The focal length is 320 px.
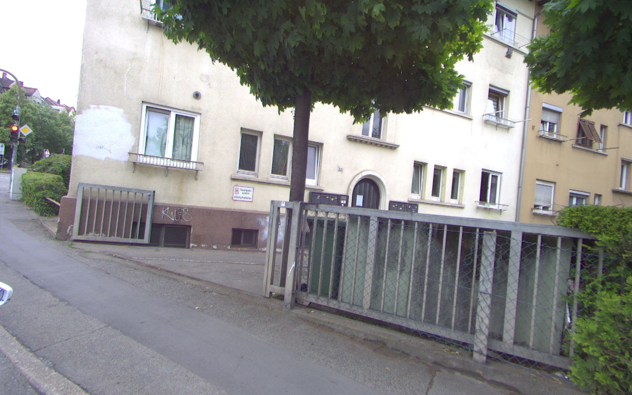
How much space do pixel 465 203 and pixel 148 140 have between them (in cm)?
987

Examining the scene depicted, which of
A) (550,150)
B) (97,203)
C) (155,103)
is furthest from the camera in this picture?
(550,150)

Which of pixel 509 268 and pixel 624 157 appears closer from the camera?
pixel 509 268

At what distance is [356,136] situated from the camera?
30.0 feet

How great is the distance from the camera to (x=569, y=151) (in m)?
13.5

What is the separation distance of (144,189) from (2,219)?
12.0 ft

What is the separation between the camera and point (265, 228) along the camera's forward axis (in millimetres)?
8163

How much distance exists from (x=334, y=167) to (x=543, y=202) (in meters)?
9.63

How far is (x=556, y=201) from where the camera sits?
13254 mm

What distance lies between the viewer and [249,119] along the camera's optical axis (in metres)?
8.00

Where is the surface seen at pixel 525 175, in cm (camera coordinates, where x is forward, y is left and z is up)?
(1256, -806, 114)

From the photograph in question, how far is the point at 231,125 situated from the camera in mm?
7840

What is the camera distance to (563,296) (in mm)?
2738

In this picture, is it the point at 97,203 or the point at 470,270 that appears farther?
the point at 97,203

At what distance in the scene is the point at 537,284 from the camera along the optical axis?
277 cm

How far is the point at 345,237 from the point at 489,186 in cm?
1180

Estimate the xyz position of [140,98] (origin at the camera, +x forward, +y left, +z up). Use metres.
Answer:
(7.00, 3.81, 2.24)

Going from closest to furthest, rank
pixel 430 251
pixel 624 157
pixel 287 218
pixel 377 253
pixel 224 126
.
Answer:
1. pixel 430 251
2. pixel 377 253
3. pixel 287 218
4. pixel 224 126
5. pixel 624 157

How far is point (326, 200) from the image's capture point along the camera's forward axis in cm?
882

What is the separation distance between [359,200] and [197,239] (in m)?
4.65

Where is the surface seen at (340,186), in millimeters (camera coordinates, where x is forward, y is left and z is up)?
(9140, -641, 545)

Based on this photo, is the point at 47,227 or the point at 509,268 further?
the point at 47,227

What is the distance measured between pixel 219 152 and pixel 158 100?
1653mm
